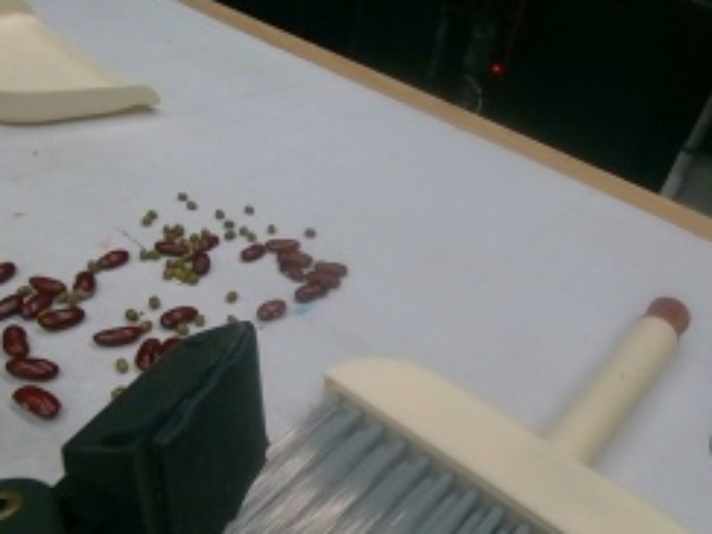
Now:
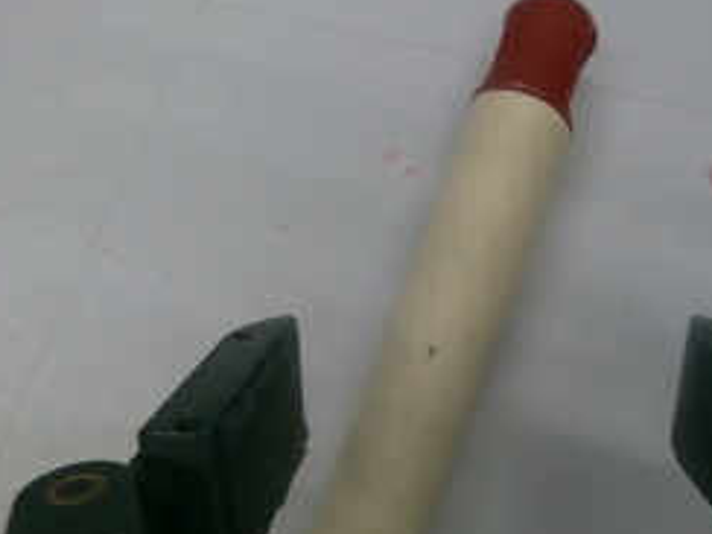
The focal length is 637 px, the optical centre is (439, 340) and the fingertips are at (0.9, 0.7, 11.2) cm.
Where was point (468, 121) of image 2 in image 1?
[637, 324]
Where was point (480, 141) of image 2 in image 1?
[642, 328]
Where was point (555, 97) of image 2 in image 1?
[676, 328]
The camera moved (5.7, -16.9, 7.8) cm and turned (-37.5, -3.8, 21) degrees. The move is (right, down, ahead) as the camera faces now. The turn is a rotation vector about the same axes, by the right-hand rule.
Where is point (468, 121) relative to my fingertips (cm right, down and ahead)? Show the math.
Match in image 1: (637, 324)
Lens distortion: small
Without the rotation = (637, 324) rotated by (37.5, 3.8, -21) degrees = (639, -294)
Disparity in y = -294 − 121 = -415 px
Pixels from centre = -294 − 340 = -634 px
Depth = (focal length × move down − pixels from centre × move ahead) / disparity = (637 × (-16.9) − (-634) × 7.8) / (-415) = (-10765.3 − (-4945.2)) / (-415) = -5820.1 / (-415) = 14.0 cm
Right of the camera = (x − centre x) × depth / focal length = (468 − 439) × 14.0 / 637 = 0.6 cm
Down from the camera = (y − centre y) × depth / focal length = (121 − 340) × 14.0 / 637 = -4.8 cm
Offset = (right, down, depth) − fingertips = (0.6, -4.8, 14.0) − (0.9, 0.7, 11.2) = (-0.3, -5.5, 2.8) cm
Between the fingers? no
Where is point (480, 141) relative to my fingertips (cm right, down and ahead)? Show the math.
Match in image 1: (642, 328)
Lens distortion: small
Without the rotation = (642, 328) rotated by (37.5, 3.8, -21) degrees = (646, -290)
Disparity in y = -290 − 141 = -431 px
Pixels from centre = -290 − 340 = -630 px
Depth = (focal length × move down − pixels from centre × move ahead) / disparity = (637 × (-16.9) − (-630) × 7.8) / (-431) = (-10765.3 − (-4914)) / (-431) = -5851.3 / (-431) = 13.6 cm
Right of the camera = (x − centre x) × depth / focal length = (480 − 439) × 13.6 / 637 = 0.9 cm
Down from the camera = (y − centre y) × depth / focal length = (141 − 340) × 13.6 / 637 = -4.2 cm
Offset = (right, down, depth) − fingertips = (0.9, -4.2, 13.6) − (0.9, 0.7, 11.2) = (0.0, -4.9, 2.4) cm
Between the fingers? no
